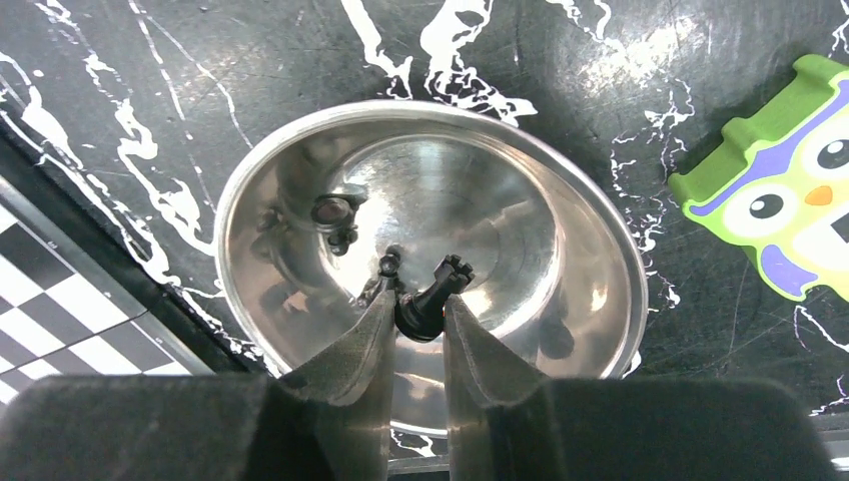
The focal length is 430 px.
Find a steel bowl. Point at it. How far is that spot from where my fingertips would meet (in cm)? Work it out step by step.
Where the fingertips would meet: pixel (420, 303), depth ≈ 14.9 cm
Steel bowl: pixel (476, 194), depth ≈ 15.5 cm
Ahead = object depth − fingertip depth = 15.5 − 14.9 = 0.6 cm
Right of the fingertips ≈ 2.0 cm
Down from the fingertips ≈ -3.8 cm
Distance = √(ahead² + right² + down²) = √(0.6² + 2.0² + (-3.8)²) = 4.3 cm
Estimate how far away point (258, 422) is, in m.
0.03
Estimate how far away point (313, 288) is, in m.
0.18
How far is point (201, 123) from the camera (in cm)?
16.2
